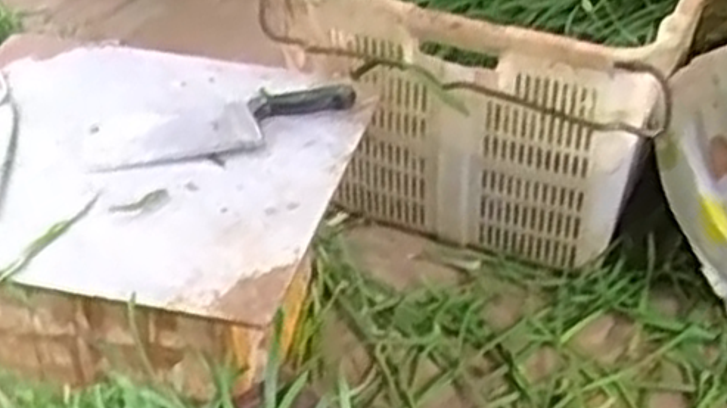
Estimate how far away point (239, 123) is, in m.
1.065
